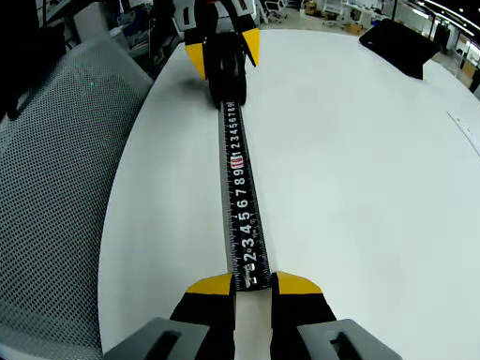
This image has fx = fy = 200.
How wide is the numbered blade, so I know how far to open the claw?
1.0 inches

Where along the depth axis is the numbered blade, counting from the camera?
4.5 inches

